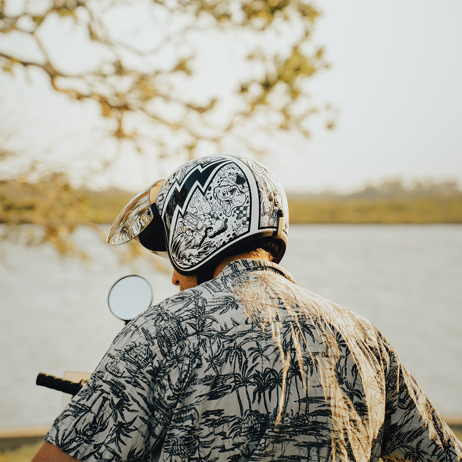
larger camera distance the graffiti print helmet at pixel (208, 213) or the mirror glass ... mirror glass
camera range to the chrome flip-up visor (feet) ... 5
the black handlebar grip depth estimate (feet) ... 5
depth to the shirt collar (feet) ... 5
the spot at pixel (90, 389) depth value (feet) ... 4
the spot at pixel (265, 377) range from camera (feet) ... 4
3D distance between the mirror glass at pixel (130, 297) and the black handlebar grip at pixel (59, 384) (feet) ... 1
